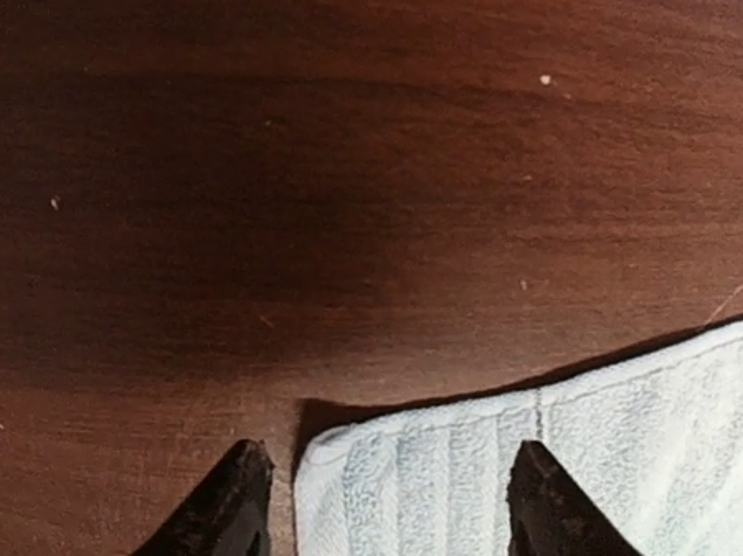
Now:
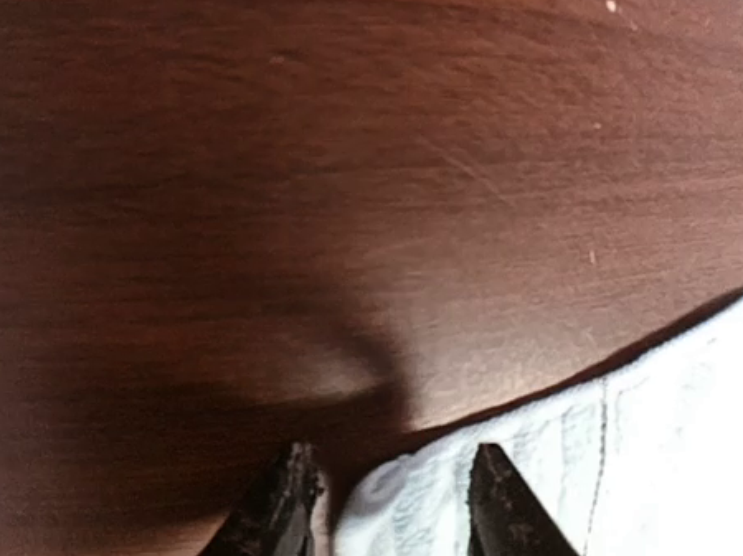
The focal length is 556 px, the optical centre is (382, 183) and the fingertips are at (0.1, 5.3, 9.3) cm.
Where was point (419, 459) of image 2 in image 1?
[365, 428]
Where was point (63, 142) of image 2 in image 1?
[123, 170]
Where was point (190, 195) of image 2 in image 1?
[203, 210]
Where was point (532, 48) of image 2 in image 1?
[467, 116]
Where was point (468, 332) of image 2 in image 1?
[407, 333]
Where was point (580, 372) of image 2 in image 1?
[517, 381]
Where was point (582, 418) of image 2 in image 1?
[516, 420]
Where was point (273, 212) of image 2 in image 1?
[257, 226]
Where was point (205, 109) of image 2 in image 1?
[218, 154]
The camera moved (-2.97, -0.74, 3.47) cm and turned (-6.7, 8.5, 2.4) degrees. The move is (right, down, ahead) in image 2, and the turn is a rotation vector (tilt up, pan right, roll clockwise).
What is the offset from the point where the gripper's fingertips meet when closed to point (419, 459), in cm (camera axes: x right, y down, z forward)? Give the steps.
Match in image 1: (365, 428)
Lens distortion: noticeable, but triangulation still works here
With the camera's turn undone = (365, 428) rotated by (6.7, -8.5, -2.4) degrees = (293, 359)
Shift in x = 293 - 419 = -126 px
Pixels from centre = 293 - 382 = -89 px
Depth = (focal length * move right - pixels from centre * move ahead) / shift = (556 * (-2.97) - (-89) * 3.47) / (-126) = (-1651.32 - (-308.83)) / (-126) = -1342.49 / (-126) = 10.7 cm
Right of the camera: about 0.8 cm
Down from the camera: about 5.8 cm
Offset = (right, down, depth) - fingertips = (0.8, 5.8, 10.7) - (0.1, 5.3, 9.3) = (0.7, 0.5, 1.4) cm
Would closing now pinch that exact spot? maybe
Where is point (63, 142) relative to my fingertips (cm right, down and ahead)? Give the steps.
Match in image 1: (123, 170)
Lens distortion: too large to triangulate
Estimated depth: about 7.6 cm
Right of the camera: about -4.9 cm
Down from the camera: about -0.6 cm
Offset = (right, down, depth) - fingertips = (-4.9, -0.6, 7.6) - (0.1, 5.3, 9.3) = (-5.0, -5.9, -1.7) cm
Would closing now pinch that exact spot? no
